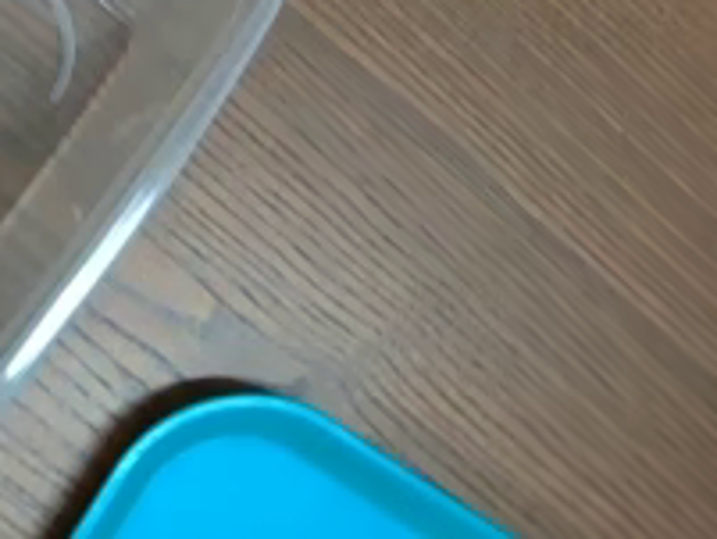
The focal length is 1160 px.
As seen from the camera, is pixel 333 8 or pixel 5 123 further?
pixel 333 8

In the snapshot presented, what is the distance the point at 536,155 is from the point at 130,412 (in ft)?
0.523

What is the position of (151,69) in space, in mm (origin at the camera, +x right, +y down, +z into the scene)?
(-62, -61, 347)

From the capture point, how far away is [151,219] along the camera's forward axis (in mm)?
355

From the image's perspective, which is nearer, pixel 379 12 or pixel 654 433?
pixel 379 12

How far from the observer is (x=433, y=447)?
39.5 centimetres

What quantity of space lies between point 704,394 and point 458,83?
0.137 metres

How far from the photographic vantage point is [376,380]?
1.268 ft

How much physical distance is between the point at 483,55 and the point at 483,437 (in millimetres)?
125

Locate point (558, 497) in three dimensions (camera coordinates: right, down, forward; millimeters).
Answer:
(63, 75, 414)

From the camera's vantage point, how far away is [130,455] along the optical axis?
1.128ft

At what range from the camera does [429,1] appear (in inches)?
15.37

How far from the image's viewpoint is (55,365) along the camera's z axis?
1.128 feet

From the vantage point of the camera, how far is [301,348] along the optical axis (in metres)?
0.376

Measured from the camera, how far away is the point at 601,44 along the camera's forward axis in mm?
416

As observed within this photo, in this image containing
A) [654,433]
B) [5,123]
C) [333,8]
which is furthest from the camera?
[654,433]

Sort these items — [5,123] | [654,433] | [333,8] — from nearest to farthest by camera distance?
[5,123] → [333,8] → [654,433]

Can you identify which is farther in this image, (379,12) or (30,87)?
(379,12)

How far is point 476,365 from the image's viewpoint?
40.1 cm

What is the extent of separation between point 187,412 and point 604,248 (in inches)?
6.12

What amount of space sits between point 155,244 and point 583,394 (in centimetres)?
15.5

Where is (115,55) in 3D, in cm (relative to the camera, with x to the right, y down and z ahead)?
(-7.4, -6.6, 34.8)

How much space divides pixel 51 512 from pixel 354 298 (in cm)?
11.7
